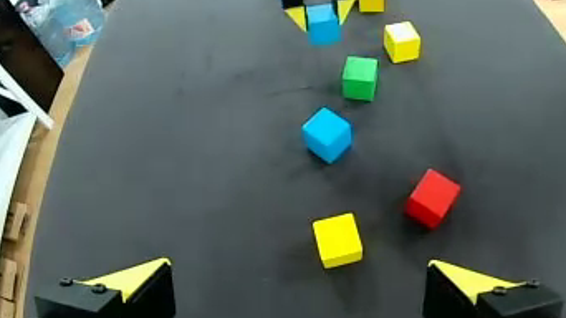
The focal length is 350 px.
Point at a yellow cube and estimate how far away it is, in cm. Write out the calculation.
Position in the image: (338, 239)
Endpoints: (318, 245), (359, 235)
Size in the image = √((359 - 318)² + (245 - 235)²) = 42 px
True size ≈ 3.0 cm
Distance from the camera = focal length · true size / size in the image = 350 · 3.0 / 42 = 25.0 cm
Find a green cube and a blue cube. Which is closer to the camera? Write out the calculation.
Green cube: pixel (359, 72), depth ≈ 32.5 cm
Blue cube: pixel (326, 131), depth ≈ 29.4 cm
Comparison: 29.4 < 32.5
Closer: blue cube
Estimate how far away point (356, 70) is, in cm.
32.7
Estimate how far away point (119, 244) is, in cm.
29.5
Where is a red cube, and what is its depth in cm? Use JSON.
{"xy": [437, 192], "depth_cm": 24.8}
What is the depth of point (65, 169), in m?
0.358
